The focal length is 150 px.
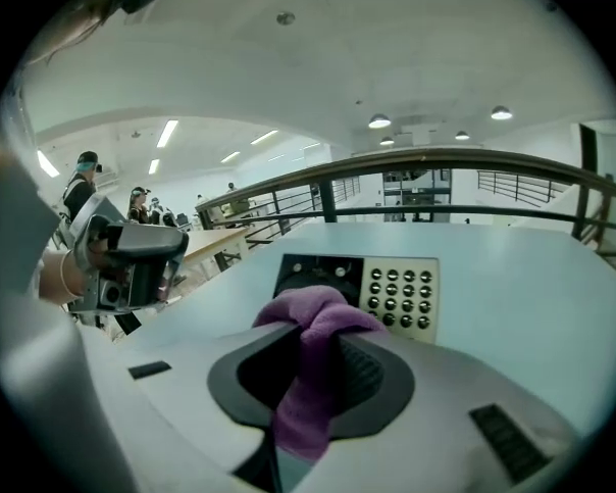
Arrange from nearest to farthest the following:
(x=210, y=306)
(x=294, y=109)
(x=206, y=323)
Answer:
(x=206, y=323) < (x=210, y=306) < (x=294, y=109)

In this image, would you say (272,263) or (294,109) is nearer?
(272,263)

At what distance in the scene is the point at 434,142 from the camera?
403.3 cm

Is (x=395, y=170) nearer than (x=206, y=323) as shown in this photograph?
No

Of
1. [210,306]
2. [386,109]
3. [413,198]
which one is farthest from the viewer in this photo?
[413,198]

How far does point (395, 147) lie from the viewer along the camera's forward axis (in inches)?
198.91

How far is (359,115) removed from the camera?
3.617m

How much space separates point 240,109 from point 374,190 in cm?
619.7

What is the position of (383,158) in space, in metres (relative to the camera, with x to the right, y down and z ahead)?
(0.295, -0.343, 0.512)

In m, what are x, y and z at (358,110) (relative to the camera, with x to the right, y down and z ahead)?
(1.406, -3.847, 3.372)

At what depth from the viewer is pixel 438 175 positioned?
5.241m

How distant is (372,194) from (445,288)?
7198 millimetres

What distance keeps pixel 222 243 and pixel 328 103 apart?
4138 mm

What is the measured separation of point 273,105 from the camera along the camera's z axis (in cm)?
209.8

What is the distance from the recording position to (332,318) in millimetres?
90

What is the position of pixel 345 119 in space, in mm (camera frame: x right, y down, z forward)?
(1102, -3823, 3781)

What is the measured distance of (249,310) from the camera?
0.855ft

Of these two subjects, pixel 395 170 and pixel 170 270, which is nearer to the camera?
pixel 170 270

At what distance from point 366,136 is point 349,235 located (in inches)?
248.97

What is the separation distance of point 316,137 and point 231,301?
439.8 cm

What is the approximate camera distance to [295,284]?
5.90 inches

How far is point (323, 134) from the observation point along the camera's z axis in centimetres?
366.1

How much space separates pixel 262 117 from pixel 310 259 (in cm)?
302.8
